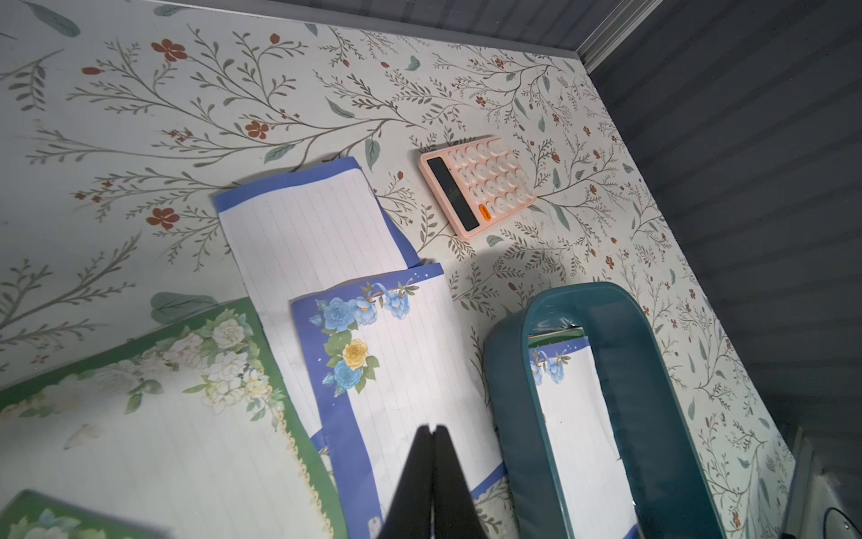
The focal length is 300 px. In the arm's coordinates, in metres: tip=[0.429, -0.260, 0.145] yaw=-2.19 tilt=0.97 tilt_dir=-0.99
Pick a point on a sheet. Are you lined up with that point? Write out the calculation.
Sheet: pixel (591, 470)
Spot straight below the gripper: (341, 425)
Gap right in the image ≈ 0.231 m
Gap up in the image ≈ -0.039 m
Image right, in the arm's axes = (cos(yaw), sin(yaw)) = (cos(-2.19), sin(-2.19)) = (-0.580, -0.814)
Image up, in the arm's axes = (-sin(yaw), cos(yaw)) = (0.814, -0.580)
Move = gap right × image right + gap up × image up = 0.231 × (-0.580, -0.814) + (-0.039) × (0.814, -0.580) = (-0.166, -0.165) m
Goal = tip + move = (0.429, -0.260) + (-0.166, -0.165) = (0.263, -0.425) m
Distance to move = √((-0.166)² + (-0.165)²) = 0.234 m
Lined up (within 0.02 m)? 0.234 ≥ 0.02, so no
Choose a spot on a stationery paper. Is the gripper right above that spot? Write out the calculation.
Stationery paper: pixel (384, 345)
Spot straight below the gripper: (341, 425)
Gap right in the image ≈ 0.024 m
Gap up in the image ≈ 0.049 m
Image right, in the arm's axes = (cos(yaw), sin(yaw)) = (cos(-2.19), sin(-2.19)) = (-0.580, -0.814)
Image up, in the arm's axes = (-sin(yaw), cos(yaw)) = (0.814, -0.580)
Move = gap right × image right + gap up × image up = 0.024 × (-0.580, -0.814) + 0.049 × (0.814, -0.580) = (0.026, -0.048) m
Goal = tip + move = (0.429, -0.260) + (0.026, -0.048) = (0.455, -0.308) m
Distance to move = √(0.026² + (-0.048)²) = 0.055 m
Lined up (within 0.02 m)? 0.055 ≥ 0.02, so no
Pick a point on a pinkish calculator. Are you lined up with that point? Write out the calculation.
Pinkish calculator: pixel (474, 174)
Spot straight below the gripper: (341, 425)
Gap right in the image ≈ 0.104 m
Gap up in the image ≈ 0.211 m
Image right, in the arm's axes = (cos(yaw), sin(yaw)) = (cos(-2.19), sin(-2.19)) = (-0.580, -0.814)
Image up, in the arm's axes = (-sin(yaw), cos(yaw)) = (0.814, -0.580)
Move = gap right × image right + gap up × image up = 0.104 × (-0.580, -0.814) + 0.211 × (0.814, -0.580) = (0.111, -0.207) m
Goal = tip + move = (0.429, -0.260) + (0.111, -0.207) = (0.540, -0.467) m
Distance to move = √(0.111² + (-0.207)²) = 0.235 m
Lined up (within 0.02 m)? 0.235 ≥ 0.02, so no
